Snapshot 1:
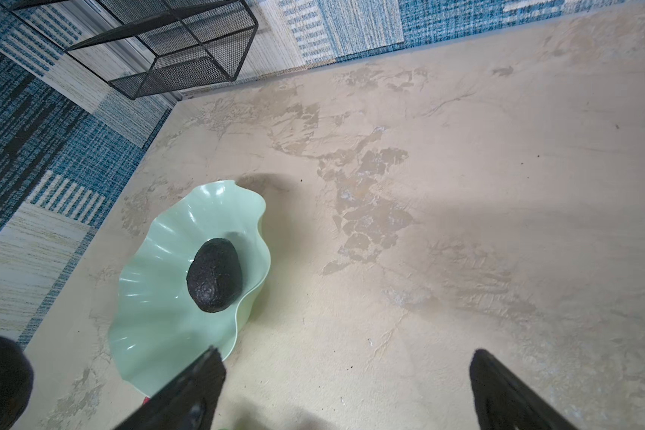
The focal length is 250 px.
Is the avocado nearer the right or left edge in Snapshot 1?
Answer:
left
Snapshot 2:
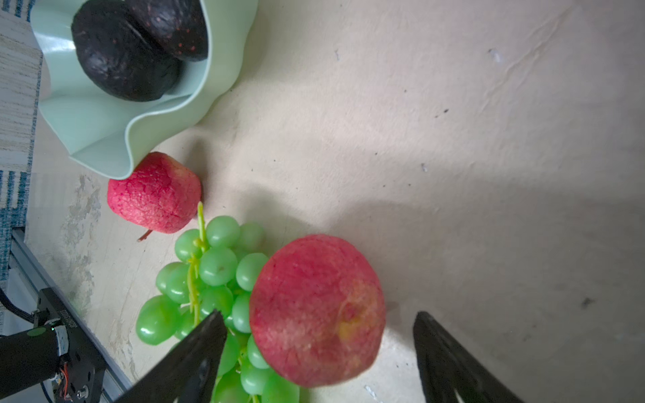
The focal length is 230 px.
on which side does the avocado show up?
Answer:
left
